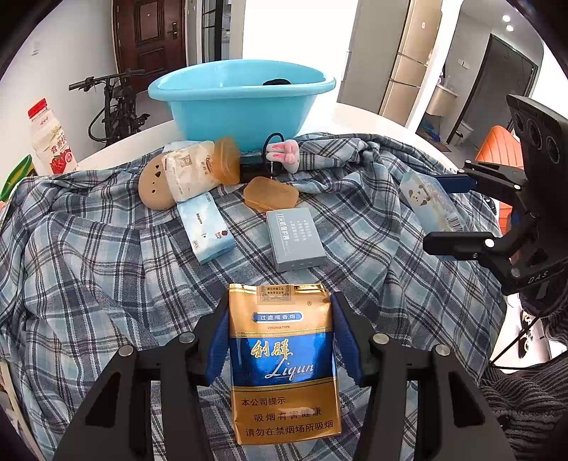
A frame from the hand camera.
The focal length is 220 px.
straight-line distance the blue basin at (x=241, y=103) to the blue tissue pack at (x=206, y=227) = 5.8 inches
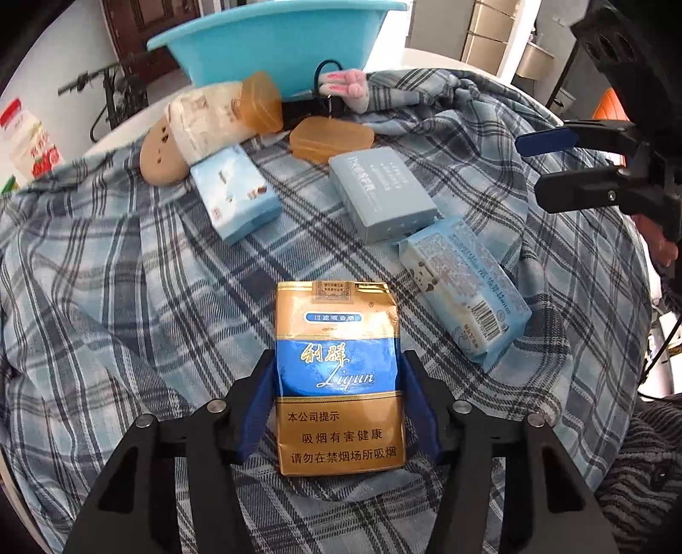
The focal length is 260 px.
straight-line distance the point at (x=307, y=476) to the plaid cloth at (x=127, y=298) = 5.7 inches
